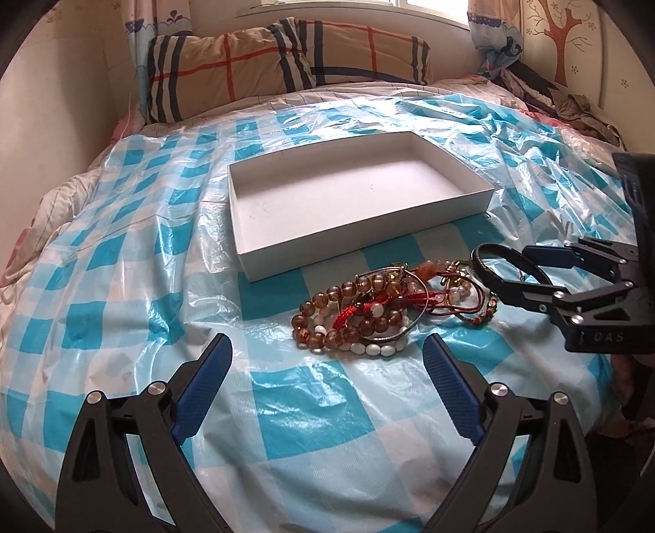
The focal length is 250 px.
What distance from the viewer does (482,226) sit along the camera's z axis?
0.25m

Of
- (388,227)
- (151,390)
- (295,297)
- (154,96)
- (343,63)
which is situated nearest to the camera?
(151,390)

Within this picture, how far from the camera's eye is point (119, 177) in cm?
44.2

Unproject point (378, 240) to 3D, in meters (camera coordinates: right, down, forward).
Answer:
(0.048, -0.025, 0.230)

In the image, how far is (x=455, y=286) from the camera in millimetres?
195

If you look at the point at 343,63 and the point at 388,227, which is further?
the point at 343,63

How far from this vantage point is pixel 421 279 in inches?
7.78

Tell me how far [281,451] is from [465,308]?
157 millimetres

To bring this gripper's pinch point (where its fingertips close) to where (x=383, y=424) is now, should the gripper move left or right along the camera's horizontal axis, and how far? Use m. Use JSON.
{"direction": "right", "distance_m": 0.030}

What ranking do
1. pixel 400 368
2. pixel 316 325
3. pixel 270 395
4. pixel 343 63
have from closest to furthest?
1. pixel 270 395
2. pixel 400 368
3. pixel 316 325
4. pixel 343 63

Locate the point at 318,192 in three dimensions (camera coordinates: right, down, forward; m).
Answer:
(-0.009, -0.092, 0.299)

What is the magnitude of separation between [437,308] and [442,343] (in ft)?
0.29

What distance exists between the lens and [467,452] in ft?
0.29

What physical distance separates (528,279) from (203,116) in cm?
97.0

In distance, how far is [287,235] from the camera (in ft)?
0.83

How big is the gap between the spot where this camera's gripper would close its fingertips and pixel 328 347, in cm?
4.0

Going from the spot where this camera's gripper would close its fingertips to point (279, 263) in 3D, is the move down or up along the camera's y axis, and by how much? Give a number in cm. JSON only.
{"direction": "up", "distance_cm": 3.8}

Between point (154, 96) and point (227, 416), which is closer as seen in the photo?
point (227, 416)

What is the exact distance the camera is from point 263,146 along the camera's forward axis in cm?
42.7

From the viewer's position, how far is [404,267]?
7.63 inches

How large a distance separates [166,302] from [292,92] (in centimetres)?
87.5

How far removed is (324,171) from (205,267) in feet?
0.68

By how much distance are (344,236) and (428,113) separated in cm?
58.7

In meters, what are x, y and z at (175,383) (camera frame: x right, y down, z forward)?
(-0.054, 0.041, 0.071)

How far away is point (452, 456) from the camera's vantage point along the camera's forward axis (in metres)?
0.09

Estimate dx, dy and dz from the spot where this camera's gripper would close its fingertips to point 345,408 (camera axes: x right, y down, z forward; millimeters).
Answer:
(11, 41, -10)

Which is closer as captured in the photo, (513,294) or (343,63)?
(513,294)
